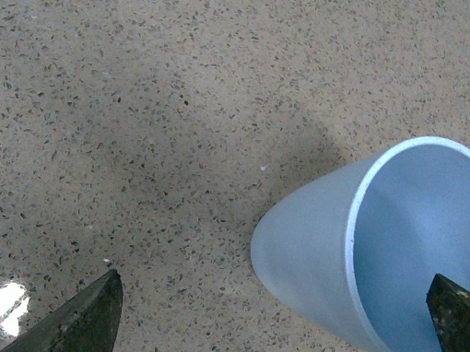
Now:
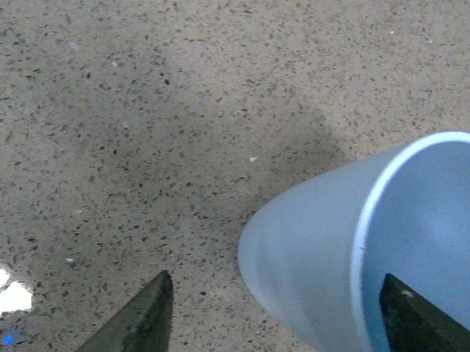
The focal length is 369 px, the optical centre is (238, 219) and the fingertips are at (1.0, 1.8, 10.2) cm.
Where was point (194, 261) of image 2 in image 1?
[214, 260]
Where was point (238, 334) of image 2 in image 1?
[254, 326]
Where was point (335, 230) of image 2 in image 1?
[330, 227]
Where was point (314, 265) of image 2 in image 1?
[317, 258]
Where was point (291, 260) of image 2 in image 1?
[299, 254]
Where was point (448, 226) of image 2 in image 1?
[434, 221]
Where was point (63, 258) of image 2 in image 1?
[100, 259]
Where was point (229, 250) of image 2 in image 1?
[245, 249]
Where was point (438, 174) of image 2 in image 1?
[419, 176]
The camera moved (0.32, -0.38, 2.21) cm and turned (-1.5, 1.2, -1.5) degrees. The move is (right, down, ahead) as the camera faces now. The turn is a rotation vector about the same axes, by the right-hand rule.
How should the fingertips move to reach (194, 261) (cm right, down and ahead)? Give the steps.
In image 1: (214, 260)
Lens distortion: small
With the camera's turn undone = (214, 260) rotated by (1.5, -1.2, 1.5) degrees = (205, 250)
Parallax in x = 205 - 194 = 11 px
Pixels from centre = 205 - 238 = -33 px
Depth = (focal length * move right - pixels from centre * move ahead) / parallax = (369 * 0.32 - (-33) * 2.21) / 11 = (118.08 - (-72.93)) / 11 = 191.01 / 11 = 17.4 cm
Right of the camera = (x - centre x) * depth / focal length = (194 - 238) * 17.4 / 369 = -2.1 cm
Down from the camera = (y - centre y) * depth / focal length = (261 - 219) * 17.4 / 369 = 2.0 cm
From the fingertips = (right, down, depth) - fingertips = (-2.1, 2.0, 17.4) - (1.0, 1.8, 10.2) = (-3.1, 0.2, 7.2) cm
Would the fingertips close on that exact spot? no
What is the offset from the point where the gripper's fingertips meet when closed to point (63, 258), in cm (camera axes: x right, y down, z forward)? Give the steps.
In image 1: (100, 259)
Lens distortion: small
With the camera's turn undone = (100, 259) rotated by (1.5, -1.2, 1.5) degrees = (91, 246)
Parallax in x = 91 - 63 = 28 px
Pixels from centre = 91 - 238 = -147 px
Depth = (focal length * move right - pixels from centre * move ahead) / parallax = (369 * 0.32 - (-147) * 2.21) / 28 = (118.08 - (-324.87)) / 28 = 442.95 / 28 = 15.8 cm
Right of the camera = (x - centre x) * depth / focal length = (63 - 238) * 15.8 / 369 = -7.5 cm
Down from the camera = (y - centre y) * depth / focal length = (258 - 219) * 15.8 / 369 = 1.7 cm
From the fingertips = (right, down, depth) - fingertips = (-7.5, 1.7, 15.8) - (1.0, 1.8, 10.2) = (-8.5, -0.1, 5.6) cm
Would the fingertips close on that exact spot? no
